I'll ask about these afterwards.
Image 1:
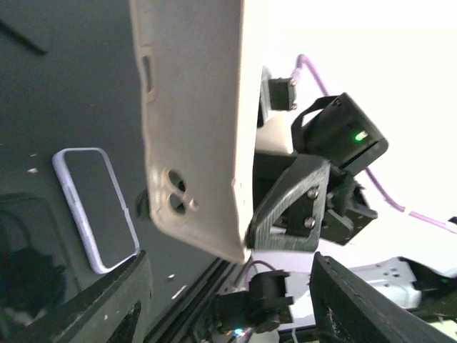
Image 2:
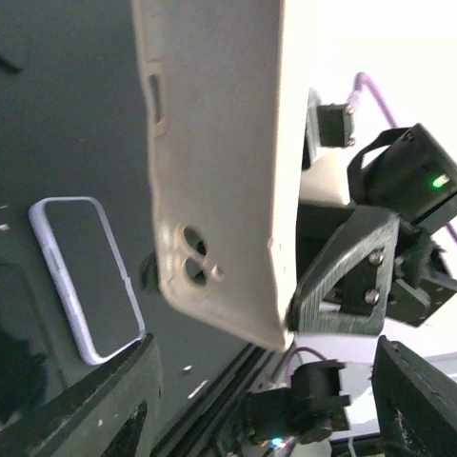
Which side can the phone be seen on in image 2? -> Left
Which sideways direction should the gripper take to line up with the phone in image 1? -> Left
